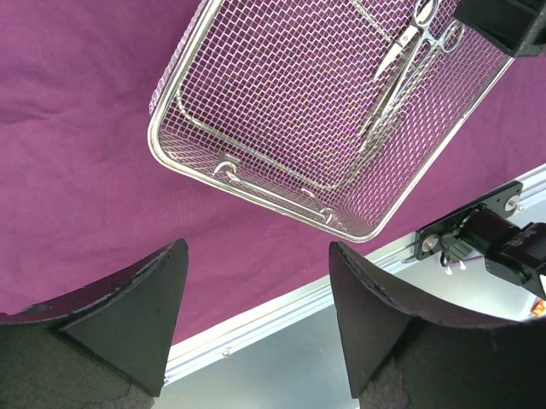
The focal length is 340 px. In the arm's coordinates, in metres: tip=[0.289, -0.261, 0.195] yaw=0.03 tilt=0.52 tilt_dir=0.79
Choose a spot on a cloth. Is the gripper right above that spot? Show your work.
Cloth: pixel (90, 204)
Spot straight below the gripper: (189, 132)
Gap right in the image: about -0.092 m
Gap up in the image: about -0.054 m
Image right, in the arm's axes = (cos(yaw), sin(yaw)) = (cos(0.03), sin(0.03)) = (1.000, 0.030)
Image up, in the arm's axes = (-sin(yaw), cos(yaw)) = (-0.030, 1.000)
Move = gap right * image right + gap up * image up = -0.092 * (1.000, 0.030) + (-0.054) * (-0.030, 1.000) = (-0.090, -0.057) m
New position = tip + move = (0.289, -0.261) + (-0.090, -0.057) = (0.199, -0.318) m
Distance to move = sqrt((-0.090)^2 + (-0.057)^2) = 0.107 m
Lined up (within 0.02 m)? 0.107 >= 0.02, so no
